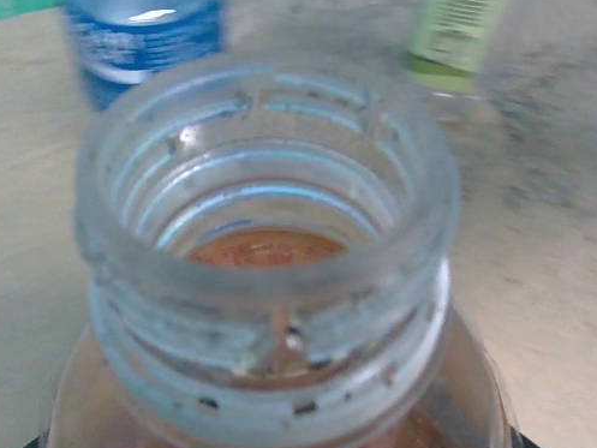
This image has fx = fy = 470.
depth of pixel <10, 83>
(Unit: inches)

12.9

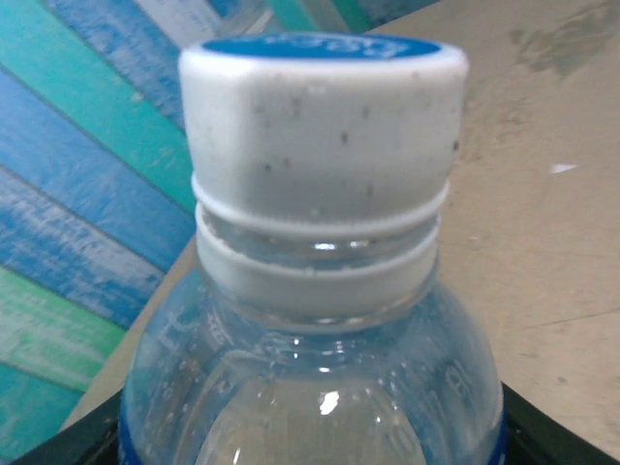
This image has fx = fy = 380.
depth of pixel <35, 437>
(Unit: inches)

18.6

